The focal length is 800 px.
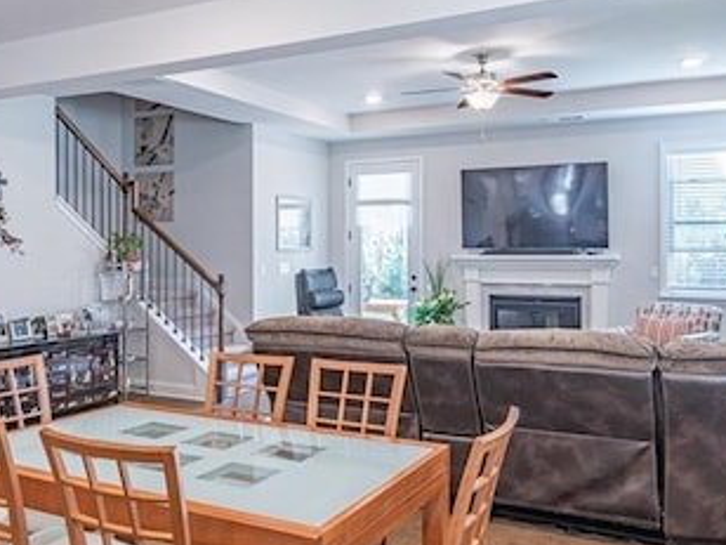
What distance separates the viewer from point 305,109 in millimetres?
8035

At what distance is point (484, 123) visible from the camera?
8.57 metres

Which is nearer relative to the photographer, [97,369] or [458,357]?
[458,357]

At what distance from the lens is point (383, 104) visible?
328 inches

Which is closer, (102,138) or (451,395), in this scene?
(451,395)

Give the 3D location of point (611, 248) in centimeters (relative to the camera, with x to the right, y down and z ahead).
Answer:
(251, -23, 836)

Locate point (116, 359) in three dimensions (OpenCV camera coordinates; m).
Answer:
(-2.19, 0.77, 6.91)

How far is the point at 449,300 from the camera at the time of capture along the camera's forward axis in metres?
6.64

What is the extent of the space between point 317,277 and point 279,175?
1.19 meters

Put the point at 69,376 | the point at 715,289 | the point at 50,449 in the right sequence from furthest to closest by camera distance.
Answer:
the point at 715,289 > the point at 69,376 > the point at 50,449

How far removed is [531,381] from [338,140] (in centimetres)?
605

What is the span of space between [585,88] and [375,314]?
10.4ft

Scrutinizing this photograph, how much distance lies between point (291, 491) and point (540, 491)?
213 cm

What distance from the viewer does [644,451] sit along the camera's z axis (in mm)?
3738

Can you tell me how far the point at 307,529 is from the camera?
6.15 ft

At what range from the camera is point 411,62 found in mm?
6512

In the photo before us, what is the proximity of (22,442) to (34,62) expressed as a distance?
321 cm

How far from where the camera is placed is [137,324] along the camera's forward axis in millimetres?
7568

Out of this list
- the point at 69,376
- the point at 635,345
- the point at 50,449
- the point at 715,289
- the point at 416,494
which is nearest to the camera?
the point at 50,449

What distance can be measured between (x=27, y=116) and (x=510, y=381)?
15.6 feet

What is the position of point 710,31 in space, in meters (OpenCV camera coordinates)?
(2.41, -1.67, 5.84)

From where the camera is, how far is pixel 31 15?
178 inches
